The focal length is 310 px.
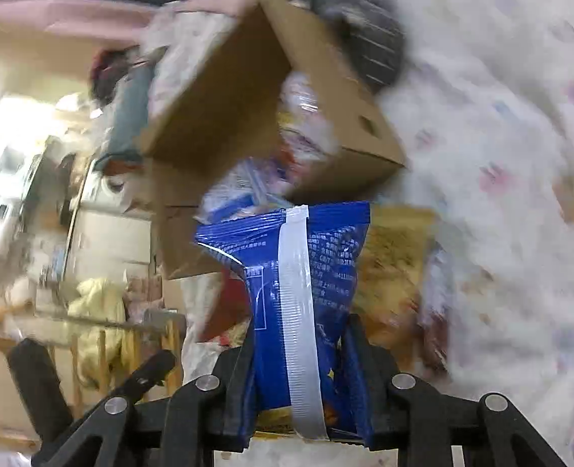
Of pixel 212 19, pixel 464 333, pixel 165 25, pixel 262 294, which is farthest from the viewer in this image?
pixel 165 25

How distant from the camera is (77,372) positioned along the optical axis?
1.637 m

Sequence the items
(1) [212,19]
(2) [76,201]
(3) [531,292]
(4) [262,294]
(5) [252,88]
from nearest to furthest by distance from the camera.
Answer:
(4) [262,294] → (3) [531,292] → (5) [252,88] → (1) [212,19] → (2) [76,201]

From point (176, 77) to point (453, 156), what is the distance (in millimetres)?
684

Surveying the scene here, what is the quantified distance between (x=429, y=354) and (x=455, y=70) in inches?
8.17

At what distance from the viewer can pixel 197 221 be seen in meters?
0.412

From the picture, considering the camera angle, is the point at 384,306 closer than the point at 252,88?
Yes

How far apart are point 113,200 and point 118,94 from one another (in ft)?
6.924

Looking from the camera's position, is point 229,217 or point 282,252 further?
point 229,217

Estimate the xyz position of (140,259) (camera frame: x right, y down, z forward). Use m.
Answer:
(-1.315, 0.224, 2.574)

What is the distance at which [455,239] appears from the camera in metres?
0.173

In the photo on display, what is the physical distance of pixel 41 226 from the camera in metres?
2.429

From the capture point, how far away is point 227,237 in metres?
0.118

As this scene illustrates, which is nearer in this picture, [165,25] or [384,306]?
[384,306]

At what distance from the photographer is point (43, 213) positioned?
2.503 m

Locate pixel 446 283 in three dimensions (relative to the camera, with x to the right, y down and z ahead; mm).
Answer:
(94, 29, 166)

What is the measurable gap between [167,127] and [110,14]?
3.279 ft

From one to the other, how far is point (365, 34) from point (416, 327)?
0.233 meters

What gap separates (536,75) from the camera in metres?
0.133

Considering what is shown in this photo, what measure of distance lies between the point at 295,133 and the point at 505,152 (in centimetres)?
16.1

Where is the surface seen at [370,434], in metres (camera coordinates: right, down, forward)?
(0.019, 0.047, 0.060)

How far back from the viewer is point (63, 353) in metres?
1.668

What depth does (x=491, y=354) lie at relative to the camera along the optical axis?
0.134m
